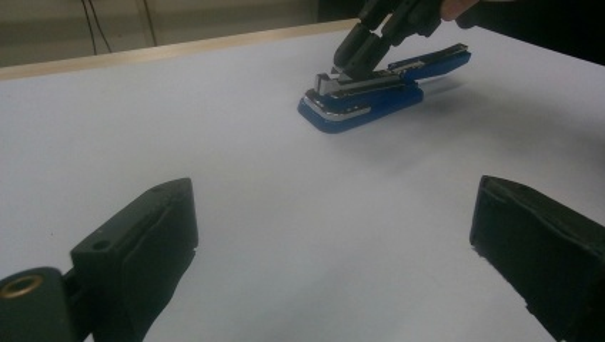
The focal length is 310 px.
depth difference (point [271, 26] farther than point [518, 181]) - 139.4 cm
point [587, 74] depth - 41.7 cm
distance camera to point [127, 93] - 30.5 cm
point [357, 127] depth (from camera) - 28.6 cm
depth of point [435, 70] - 33.6 cm
